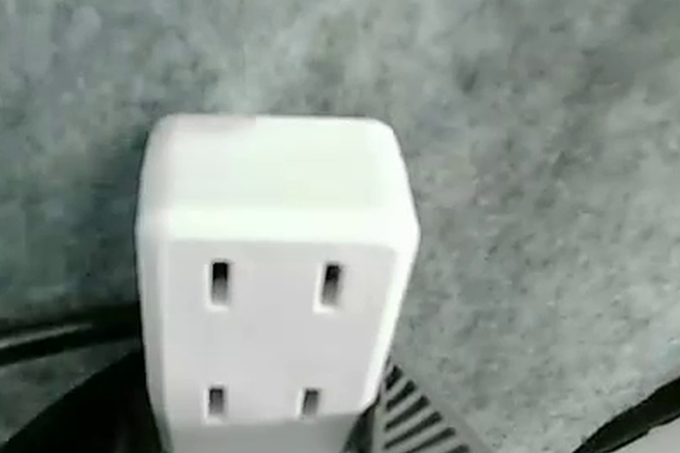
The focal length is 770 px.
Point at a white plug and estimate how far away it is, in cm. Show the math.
Pixel: (280, 229)
Endpoints: (141, 289), (404, 289)
Apparent span = 404 − 141 = 263 px
Real span ≈ 3.1 cm
Distance from the camera = focal length × real span ÷ apparent span = 770 × 3.1 ÷ 263 = 9.1 cm
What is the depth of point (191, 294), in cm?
9.1
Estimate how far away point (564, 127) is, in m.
0.12
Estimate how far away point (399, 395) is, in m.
0.11
